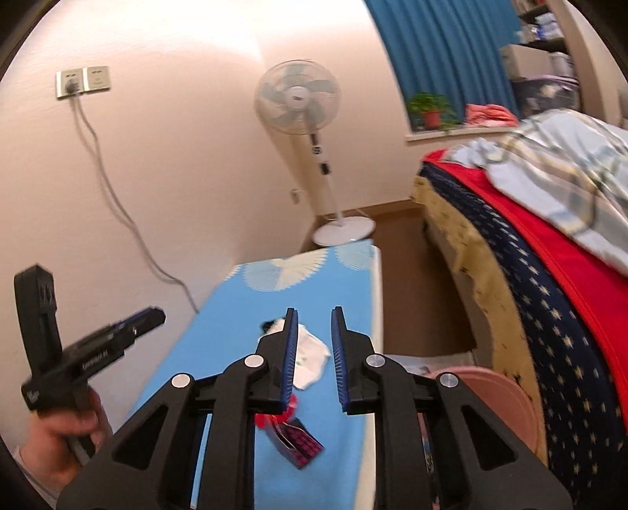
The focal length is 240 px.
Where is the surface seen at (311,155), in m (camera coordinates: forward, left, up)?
(1.529, 0.017, 0.695)

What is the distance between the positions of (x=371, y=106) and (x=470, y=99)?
112.3 centimetres

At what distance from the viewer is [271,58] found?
1190 mm

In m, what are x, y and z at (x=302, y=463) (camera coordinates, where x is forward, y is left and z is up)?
(0.221, 0.015, -0.258)

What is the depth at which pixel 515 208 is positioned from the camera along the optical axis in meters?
0.33

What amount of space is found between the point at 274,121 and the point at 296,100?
0.18m

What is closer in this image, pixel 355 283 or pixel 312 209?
pixel 355 283

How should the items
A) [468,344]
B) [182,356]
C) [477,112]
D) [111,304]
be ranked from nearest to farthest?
1. [111,304]
2. [182,356]
3. [468,344]
4. [477,112]

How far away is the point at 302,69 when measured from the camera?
0.96 metres

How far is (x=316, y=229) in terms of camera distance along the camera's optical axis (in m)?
1.69

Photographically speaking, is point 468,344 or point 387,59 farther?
point 387,59

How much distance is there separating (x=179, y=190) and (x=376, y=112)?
1.27m

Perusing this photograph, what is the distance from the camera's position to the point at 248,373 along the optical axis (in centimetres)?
7.3

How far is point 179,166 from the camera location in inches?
23.40

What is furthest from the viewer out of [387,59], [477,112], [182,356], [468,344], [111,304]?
[477,112]

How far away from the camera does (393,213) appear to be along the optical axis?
1608 mm

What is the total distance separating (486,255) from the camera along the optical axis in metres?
0.39

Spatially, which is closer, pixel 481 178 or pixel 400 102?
pixel 481 178

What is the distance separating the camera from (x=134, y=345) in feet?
1.30

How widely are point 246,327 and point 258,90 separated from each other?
117.5 cm

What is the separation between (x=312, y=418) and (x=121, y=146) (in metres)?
0.68

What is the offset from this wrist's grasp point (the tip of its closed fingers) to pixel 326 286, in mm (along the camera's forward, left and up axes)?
(421, -28, -29)

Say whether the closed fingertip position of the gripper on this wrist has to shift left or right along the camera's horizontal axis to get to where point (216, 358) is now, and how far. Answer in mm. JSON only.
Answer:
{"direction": "left", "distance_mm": 203}

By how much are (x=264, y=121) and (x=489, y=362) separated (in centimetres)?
140.0

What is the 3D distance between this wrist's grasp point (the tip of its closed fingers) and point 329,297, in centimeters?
38.7

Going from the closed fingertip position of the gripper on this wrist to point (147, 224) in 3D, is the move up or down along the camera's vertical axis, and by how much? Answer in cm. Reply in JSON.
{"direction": "up", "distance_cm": 11.9}

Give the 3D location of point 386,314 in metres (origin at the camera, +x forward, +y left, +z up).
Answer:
(0.888, -0.280, -0.217)
